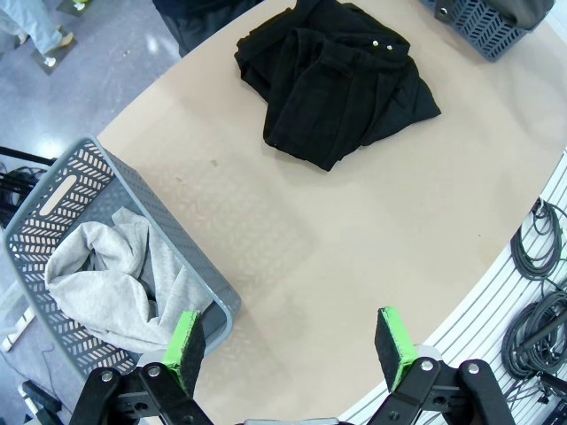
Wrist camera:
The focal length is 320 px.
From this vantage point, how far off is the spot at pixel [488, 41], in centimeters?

43.2

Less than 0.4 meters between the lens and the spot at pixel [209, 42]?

no

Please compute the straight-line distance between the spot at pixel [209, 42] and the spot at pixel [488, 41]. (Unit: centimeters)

50.1

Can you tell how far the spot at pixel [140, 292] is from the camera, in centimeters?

37.3

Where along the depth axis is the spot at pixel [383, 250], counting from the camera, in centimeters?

43.9

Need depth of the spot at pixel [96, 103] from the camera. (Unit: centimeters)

144.2

